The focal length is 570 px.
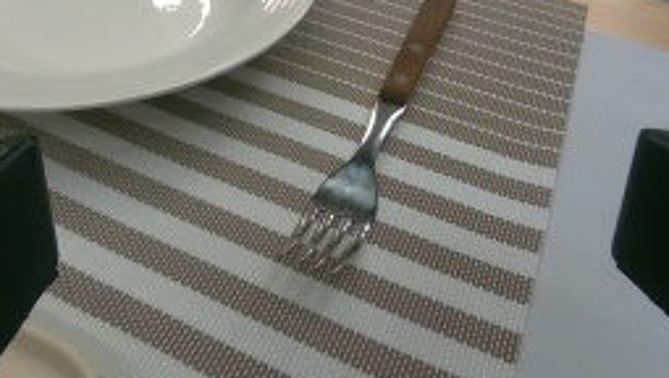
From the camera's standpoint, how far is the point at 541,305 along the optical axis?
19.9cm

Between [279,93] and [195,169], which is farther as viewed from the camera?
[279,93]

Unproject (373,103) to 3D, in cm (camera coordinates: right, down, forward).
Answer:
(1.7, -3.9, 25.9)

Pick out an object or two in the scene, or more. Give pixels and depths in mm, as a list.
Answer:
- striped placemat (418, 347): 184 mm
- fork (373, 145): 237 mm

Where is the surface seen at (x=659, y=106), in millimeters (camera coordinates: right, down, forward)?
(153, -40, 279)

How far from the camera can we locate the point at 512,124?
25.9 centimetres

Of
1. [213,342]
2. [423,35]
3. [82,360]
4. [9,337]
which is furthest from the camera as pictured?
[423,35]

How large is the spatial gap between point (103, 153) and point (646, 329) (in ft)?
0.674

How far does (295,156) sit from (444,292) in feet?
0.262

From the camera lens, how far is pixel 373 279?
0.199m

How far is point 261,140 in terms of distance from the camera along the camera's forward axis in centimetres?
23.6

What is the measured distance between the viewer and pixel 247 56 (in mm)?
212

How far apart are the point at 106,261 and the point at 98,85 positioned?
0.063m

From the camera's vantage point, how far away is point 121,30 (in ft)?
0.876

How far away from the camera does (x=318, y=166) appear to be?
230mm

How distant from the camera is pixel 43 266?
80 mm

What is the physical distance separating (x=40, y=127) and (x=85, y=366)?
11.8 centimetres

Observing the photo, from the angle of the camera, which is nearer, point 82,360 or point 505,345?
point 82,360
